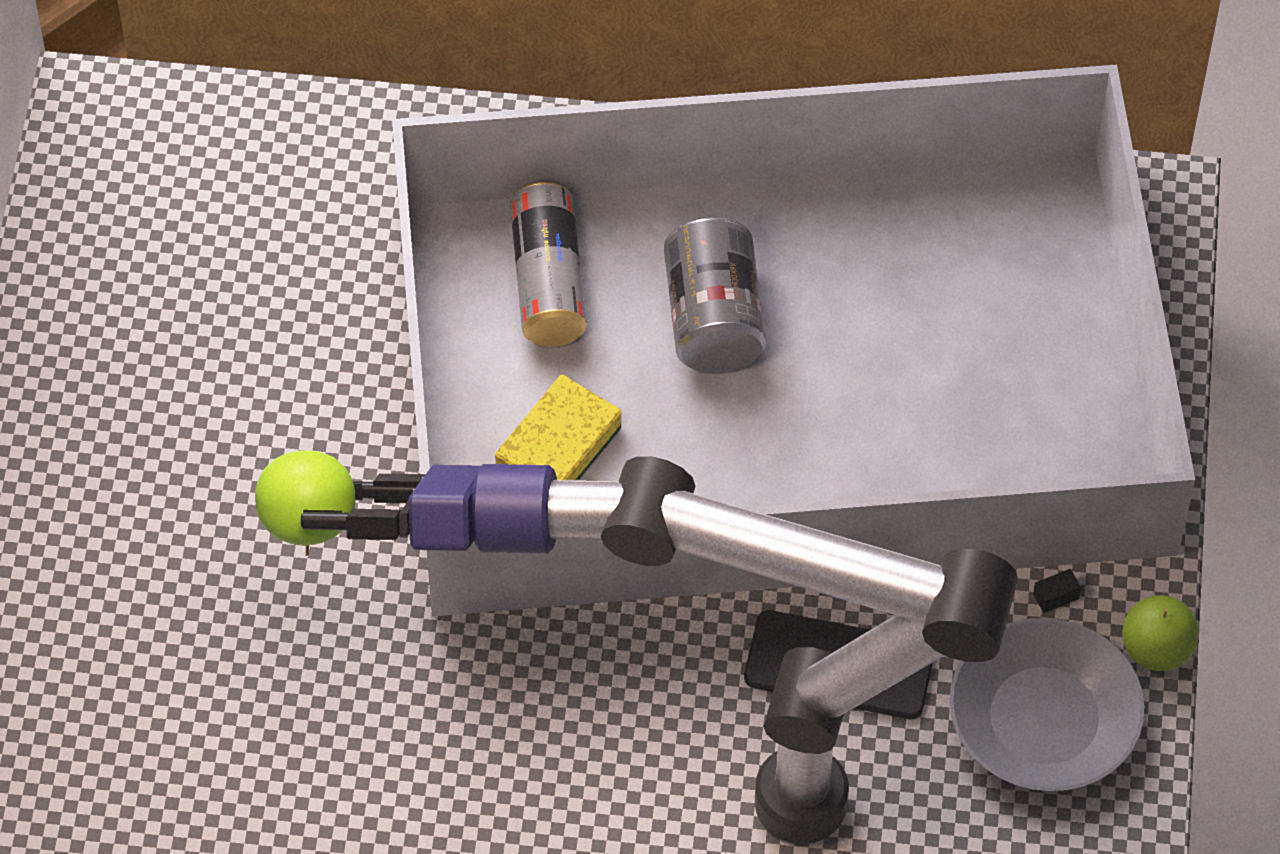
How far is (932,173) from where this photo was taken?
3612 mm

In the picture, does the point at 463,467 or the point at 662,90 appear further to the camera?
the point at 662,90

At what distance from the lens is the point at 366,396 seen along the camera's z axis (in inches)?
137.73

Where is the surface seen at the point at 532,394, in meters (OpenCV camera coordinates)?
(-0.088, -0.027, 3.496)

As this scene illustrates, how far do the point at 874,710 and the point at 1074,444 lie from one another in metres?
0.30

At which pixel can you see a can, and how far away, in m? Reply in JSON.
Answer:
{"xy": [714, 295], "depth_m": 3.459}

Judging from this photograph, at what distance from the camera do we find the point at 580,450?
343.6cm

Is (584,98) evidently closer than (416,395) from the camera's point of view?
No

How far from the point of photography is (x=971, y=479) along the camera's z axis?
136.07 inches

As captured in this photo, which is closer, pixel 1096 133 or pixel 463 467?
pixel 463 467

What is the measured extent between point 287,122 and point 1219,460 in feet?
3.75

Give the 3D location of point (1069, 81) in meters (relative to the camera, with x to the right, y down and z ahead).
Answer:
(0.355, -0.286, 3.529)

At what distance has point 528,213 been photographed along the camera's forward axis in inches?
138.94

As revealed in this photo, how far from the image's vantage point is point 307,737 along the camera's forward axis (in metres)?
3.34

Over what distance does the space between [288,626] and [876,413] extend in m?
0.51

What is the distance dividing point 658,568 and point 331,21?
960mm

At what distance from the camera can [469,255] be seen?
356.7 centimetres

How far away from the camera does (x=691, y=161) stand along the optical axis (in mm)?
3576
